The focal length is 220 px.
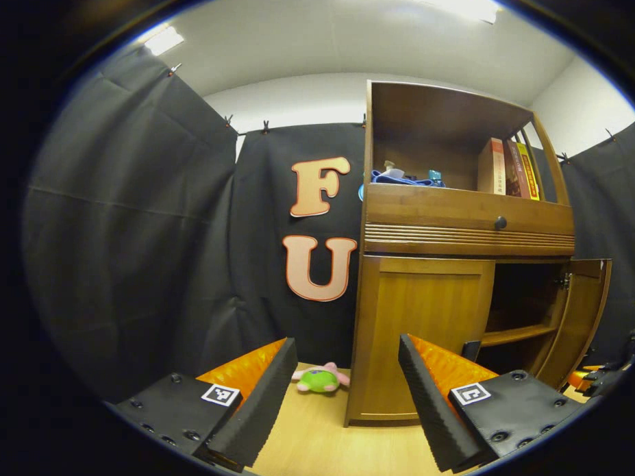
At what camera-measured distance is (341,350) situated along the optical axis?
3.115 feet

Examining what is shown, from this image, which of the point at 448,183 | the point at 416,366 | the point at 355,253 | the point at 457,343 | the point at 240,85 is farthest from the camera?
the point at 240,85

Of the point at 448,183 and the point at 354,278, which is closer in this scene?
the point at 448,183

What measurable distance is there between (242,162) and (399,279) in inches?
43.88

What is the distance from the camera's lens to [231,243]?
1050mm

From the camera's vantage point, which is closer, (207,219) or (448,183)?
(448,183)

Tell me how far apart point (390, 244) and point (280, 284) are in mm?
757

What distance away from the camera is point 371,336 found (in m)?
0.400

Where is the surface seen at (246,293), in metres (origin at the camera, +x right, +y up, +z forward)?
(-0.360, -0.312, 1.032)

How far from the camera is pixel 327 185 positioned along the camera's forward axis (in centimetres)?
100.9

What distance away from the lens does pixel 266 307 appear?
1.061 meters

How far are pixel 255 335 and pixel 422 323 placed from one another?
3.013ft

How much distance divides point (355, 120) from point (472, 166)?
76.7 centimetres

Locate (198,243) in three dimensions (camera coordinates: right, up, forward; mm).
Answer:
(-522, -26, 857)

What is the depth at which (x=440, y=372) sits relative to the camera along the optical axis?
8.4 cm

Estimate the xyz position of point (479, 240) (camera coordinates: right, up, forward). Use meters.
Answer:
(0.320, -0.004, 0.349)

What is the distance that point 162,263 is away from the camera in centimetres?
64.9

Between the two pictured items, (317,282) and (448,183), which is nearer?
(448,183)

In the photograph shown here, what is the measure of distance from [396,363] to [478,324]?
20.6 cm

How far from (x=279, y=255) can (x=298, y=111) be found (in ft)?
3.626

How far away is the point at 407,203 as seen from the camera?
0.399 metres

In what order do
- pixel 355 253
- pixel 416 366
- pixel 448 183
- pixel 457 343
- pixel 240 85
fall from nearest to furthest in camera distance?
pixel 416 366 → pixel 457 343 → pixel 448 183 → pixel 355 253 → pixel 240 85

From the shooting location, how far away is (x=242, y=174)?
1.125 metres
